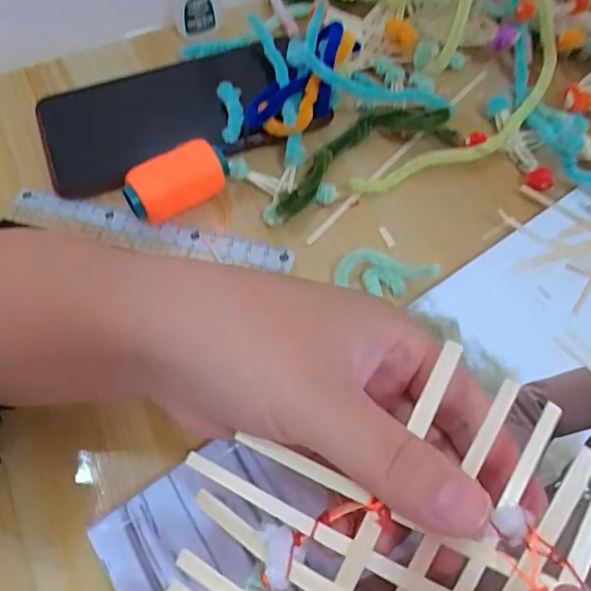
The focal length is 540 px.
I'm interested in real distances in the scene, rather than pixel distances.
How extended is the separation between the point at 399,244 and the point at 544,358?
0.092 m

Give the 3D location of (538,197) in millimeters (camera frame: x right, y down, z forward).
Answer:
(135, -54, 299)

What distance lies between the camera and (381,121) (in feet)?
1.050

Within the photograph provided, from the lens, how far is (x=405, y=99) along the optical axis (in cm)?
31.6

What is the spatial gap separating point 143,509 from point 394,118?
24.5 cm

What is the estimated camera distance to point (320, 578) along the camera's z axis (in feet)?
0.517

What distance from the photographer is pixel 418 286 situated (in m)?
0.270

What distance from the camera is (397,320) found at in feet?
0.579

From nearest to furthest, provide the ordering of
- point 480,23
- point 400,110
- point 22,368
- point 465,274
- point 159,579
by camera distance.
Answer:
point 22,368
point 159,579
point 465,274
point 400,110
point 480,23

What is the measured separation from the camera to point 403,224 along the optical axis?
0.296m

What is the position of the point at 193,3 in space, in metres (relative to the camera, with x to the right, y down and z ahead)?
(-0.065, -0.187, 0.346)

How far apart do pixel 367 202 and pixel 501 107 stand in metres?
0.105

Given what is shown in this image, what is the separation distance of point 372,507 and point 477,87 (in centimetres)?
28.8

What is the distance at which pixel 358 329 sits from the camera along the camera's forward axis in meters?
0.169

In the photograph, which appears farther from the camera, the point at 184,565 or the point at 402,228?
the point at 402,228

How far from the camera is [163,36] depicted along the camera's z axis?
1.215ft

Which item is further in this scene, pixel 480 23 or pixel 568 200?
pixel 480 23

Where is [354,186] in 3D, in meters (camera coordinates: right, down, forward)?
(0.033, -0.060, 0.300)

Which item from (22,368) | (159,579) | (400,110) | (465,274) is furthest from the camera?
(400,110)

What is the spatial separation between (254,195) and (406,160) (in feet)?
0.299

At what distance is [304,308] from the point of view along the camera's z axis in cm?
16.9

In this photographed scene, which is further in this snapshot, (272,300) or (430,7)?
(430,7)

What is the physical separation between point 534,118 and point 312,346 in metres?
0.243
